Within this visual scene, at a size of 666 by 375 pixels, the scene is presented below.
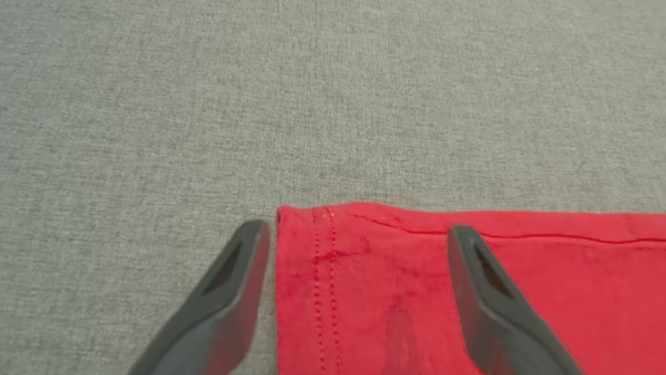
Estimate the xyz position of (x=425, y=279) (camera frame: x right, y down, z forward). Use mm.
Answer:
(30, 29, 140)

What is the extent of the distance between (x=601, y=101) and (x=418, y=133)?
0.094 m

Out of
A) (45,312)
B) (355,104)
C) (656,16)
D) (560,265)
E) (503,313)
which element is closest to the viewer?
(503,313)

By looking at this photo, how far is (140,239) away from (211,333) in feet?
0.237

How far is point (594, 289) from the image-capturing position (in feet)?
0.470

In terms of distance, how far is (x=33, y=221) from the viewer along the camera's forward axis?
134 millimetres

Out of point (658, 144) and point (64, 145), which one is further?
point (658, 144)

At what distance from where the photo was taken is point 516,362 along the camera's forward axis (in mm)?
70

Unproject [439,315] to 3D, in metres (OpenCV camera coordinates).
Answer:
(0.033, 0.040, 0.135)

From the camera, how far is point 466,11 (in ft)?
0.725

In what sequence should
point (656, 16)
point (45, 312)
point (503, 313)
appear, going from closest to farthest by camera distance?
1. point (503, 313)
2. point (45, 312)
3. point (656, 16)

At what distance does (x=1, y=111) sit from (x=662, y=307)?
23.6 centimetres

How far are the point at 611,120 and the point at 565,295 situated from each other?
0.306 ft

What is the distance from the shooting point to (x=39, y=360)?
115mm

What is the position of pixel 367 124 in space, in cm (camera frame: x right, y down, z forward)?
(1.3, -2.4, 17.1)

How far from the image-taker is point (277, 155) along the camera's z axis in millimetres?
158

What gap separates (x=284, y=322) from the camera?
0.127 metres

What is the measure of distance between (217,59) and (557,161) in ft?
0.456

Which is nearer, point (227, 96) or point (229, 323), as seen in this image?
point (229, 323)

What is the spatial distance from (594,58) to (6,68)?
0.251m

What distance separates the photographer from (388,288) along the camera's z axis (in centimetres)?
13.8

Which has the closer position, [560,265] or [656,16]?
[560,265]

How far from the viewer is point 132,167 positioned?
0.148 m
